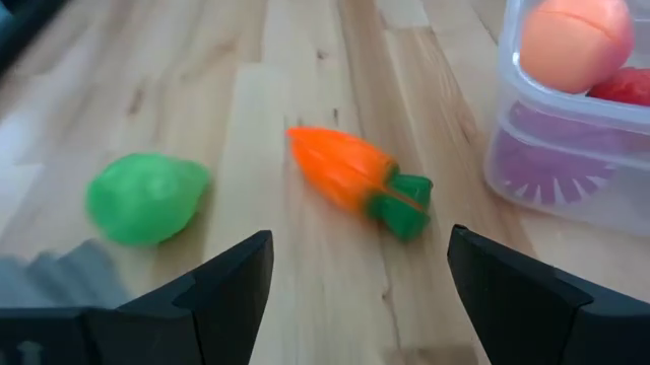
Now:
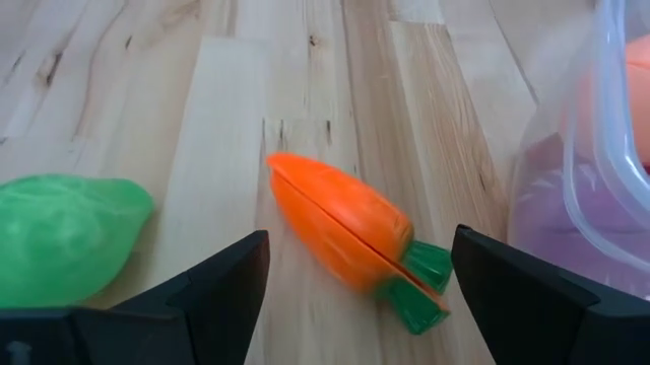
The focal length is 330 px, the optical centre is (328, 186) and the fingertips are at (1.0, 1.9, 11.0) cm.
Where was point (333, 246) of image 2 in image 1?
[337, 180]
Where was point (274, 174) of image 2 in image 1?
[295, 142]
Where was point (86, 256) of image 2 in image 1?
[168, 200]
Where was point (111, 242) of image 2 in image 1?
[182, 197]
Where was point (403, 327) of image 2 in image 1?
[400, 243]
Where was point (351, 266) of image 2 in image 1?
[350, 191]
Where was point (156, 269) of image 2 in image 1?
[212, 222]
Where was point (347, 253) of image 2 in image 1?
[346, 182]
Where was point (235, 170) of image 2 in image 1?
[266, 151]
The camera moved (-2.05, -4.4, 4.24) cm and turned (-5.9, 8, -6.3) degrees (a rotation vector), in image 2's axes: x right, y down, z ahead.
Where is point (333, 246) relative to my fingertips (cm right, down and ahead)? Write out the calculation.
Same point in image 1: (337, 180)
Lens distortion: small
Without the rotation = (337, 180) rotated by (5.9, -8, 6.3) degrees = (293, 144)
Disparity in y = 144 − 246 = -102 px
Pixels from centre = 144 − 186 = -42 px
Depth = (focal length × move down − pixels from centre × move ahead) / disparity = (330 × (-4.4) − (-42) × 4.24) / (-102) = (-1452 − (-178.08)) / (-102) = -1273.92 / (-102) = 12.5 cm
Right of the camera = (x − centre x) × depth / focal length = (333 − 328) × 12.5 / 330 = 0.2 cm
Down from the camera = (y − centre y) × depth / focal length = (246 − 186) × 12.5 / 330 = 2.3 cm
Offset = (right, down, depth) − fingertips = (0.2, 2.3, 12.5) − (1.0, 1.9, 11.0) = (-0.8, 0.4, 1.5) cm
Between the fingers? maybe
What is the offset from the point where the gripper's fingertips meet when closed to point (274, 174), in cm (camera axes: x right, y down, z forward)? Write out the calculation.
Same point in image 1: (295, 142)
Lens distortion: small
Without the rotation = (295, 142) rotated by (5.9, -8, 6.3) degrees = (254, 99)
Disparity in y = 99 − 174 = -75 px
Pixels from centre = 99 − 186 = -87 px
Depth = (focal length × move down − pixels from centre × move ahead) / disparity = (330 × (-4.4) − (-87) × 4.24) / (-75) = (-1452 − (-368.88)) / (-75) = -1083.12 / (-75) = 14.4 cm
Right of the camera = (x − centre x) × depth / focal length = (274 − 328) × 14.4 / 330 = -2.4 cm
Down from the camera = (y − centre y) × depth / focal length = (174 − 186) × 14.4 / 330 = -0.5 cm
Offset = (right, down, depth) − fingertips = (-2.4, -0.5, 14.4) − (1.0, 1.9, 11.0) = (-3.4, -2.4, 3.4) cm
Between the fingers? no
